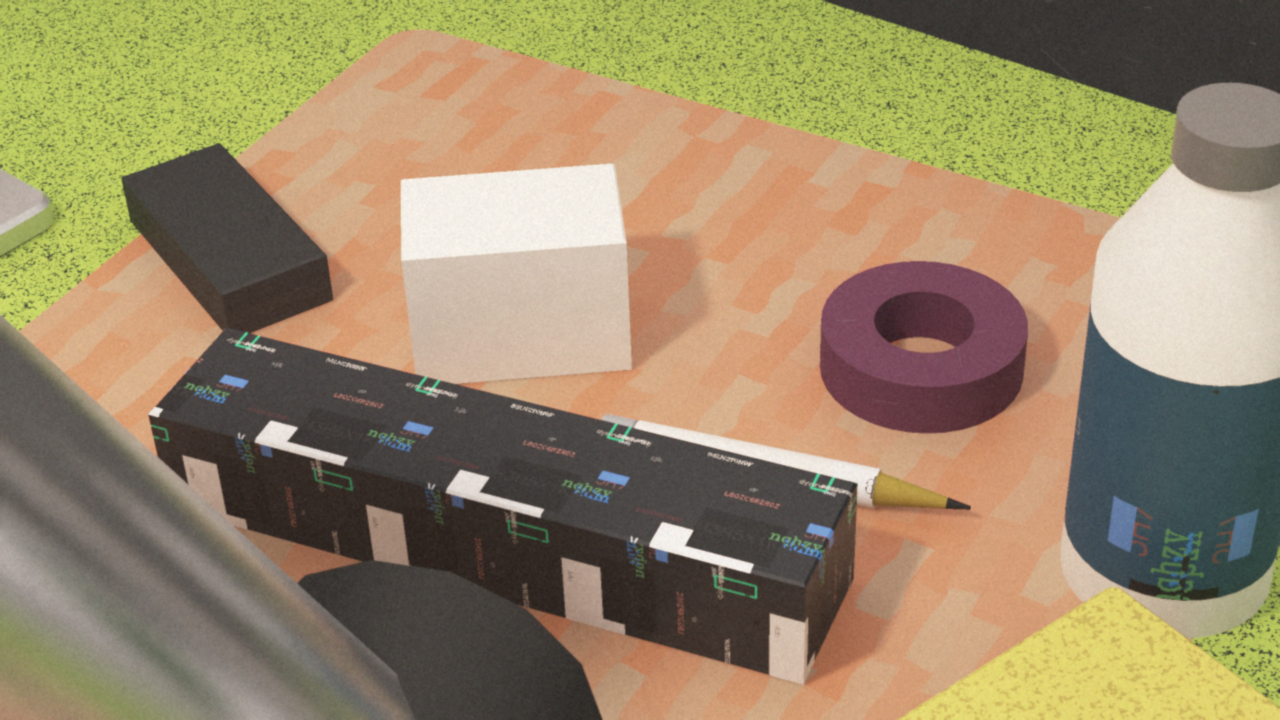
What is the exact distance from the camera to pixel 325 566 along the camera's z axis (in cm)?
64.8

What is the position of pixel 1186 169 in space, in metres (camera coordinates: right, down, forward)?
(0.136, -0.047, 0.543)

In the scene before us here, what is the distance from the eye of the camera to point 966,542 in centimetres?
64.8

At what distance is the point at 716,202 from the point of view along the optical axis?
0.79m

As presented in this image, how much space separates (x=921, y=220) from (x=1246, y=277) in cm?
23.9

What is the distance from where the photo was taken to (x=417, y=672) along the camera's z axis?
49.2 cm

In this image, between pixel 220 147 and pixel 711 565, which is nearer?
pixel 711 565

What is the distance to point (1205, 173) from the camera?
1.768ft

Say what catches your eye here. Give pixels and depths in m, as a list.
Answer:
- bottle (1186,379): 0.559 m

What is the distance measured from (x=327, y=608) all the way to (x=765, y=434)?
0.698 feet

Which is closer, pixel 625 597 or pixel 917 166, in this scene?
pixel 625 597

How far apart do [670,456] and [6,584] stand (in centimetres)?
25.8

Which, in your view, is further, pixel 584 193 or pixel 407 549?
pixel 584 193

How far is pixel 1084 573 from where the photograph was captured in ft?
2.04

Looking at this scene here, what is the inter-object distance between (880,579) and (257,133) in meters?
0.33

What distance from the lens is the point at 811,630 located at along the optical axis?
59.9 cm

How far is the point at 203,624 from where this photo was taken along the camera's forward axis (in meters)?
0.43

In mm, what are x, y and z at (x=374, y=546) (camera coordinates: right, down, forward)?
(-78, 55, 641)
